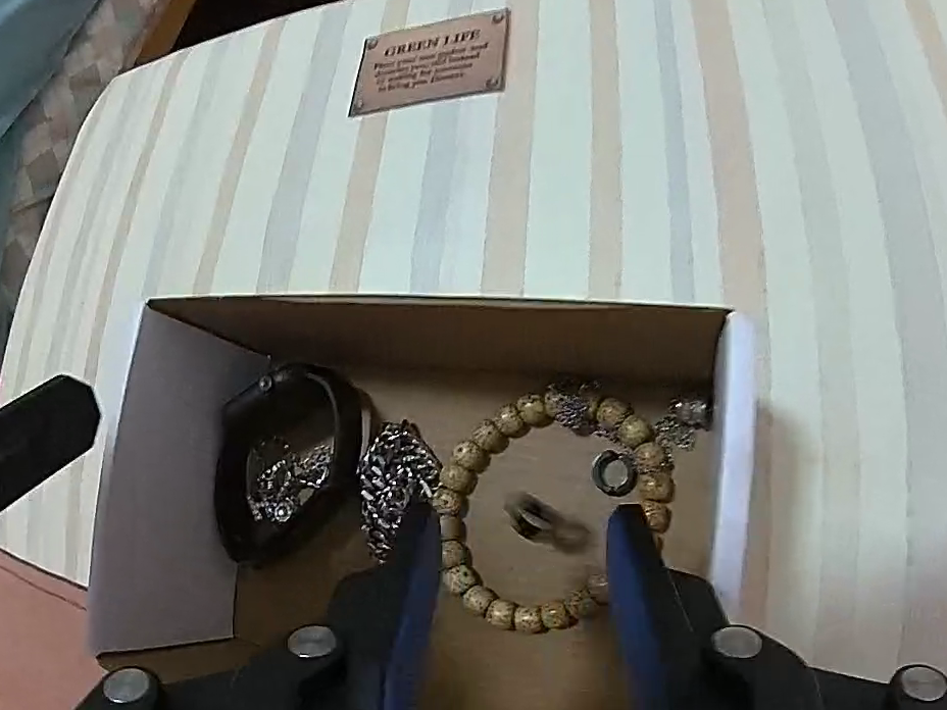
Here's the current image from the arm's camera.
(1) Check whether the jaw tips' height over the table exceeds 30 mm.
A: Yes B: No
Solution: A: Yes
